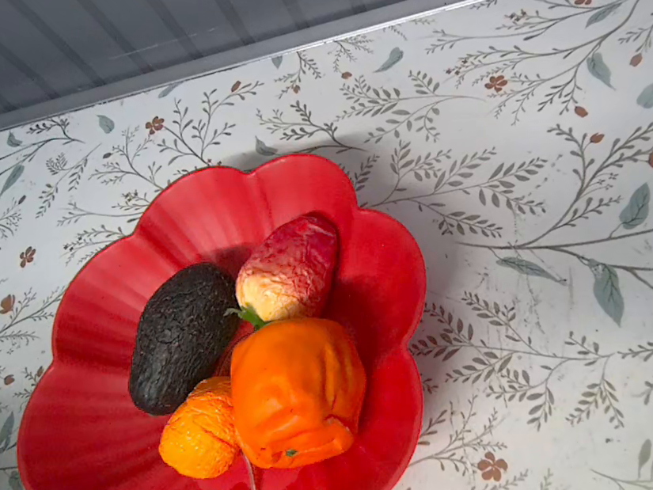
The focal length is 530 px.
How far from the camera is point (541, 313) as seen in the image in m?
0.29

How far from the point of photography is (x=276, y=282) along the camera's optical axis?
1.047ft

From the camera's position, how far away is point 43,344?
1.461 ft

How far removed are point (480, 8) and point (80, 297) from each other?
13.70 inches

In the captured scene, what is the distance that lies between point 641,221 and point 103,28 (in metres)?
0.49

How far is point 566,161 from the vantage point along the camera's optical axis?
325 millimetres

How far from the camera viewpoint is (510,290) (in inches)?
12.00

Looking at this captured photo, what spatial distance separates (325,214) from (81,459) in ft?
0.66

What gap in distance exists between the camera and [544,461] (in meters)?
0.26

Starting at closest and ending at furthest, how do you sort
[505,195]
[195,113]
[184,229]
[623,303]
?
[623,303] → [505,195] → [184,229] → [195,113]

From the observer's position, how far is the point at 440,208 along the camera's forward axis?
35.0 centimetres

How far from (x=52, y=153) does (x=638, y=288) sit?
50.8 cm

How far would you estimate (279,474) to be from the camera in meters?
0.32

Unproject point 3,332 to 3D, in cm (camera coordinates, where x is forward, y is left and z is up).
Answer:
(46.9, 24.5, -6.6)

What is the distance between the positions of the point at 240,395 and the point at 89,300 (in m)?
0.16

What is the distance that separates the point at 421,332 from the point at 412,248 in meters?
0.06

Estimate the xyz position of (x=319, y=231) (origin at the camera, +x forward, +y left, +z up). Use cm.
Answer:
(33.8, 0.1, 0.7)

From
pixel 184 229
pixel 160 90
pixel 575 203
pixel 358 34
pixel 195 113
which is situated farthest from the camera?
pixel 160 90

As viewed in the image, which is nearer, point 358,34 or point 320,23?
point 358,34

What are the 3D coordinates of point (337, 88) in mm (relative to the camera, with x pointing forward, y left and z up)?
(437, -13, 116)

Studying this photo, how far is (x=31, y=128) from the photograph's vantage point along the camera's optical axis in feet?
1.89

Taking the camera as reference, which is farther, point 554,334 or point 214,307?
point 214,307

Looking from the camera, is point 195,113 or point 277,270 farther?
point 195,113
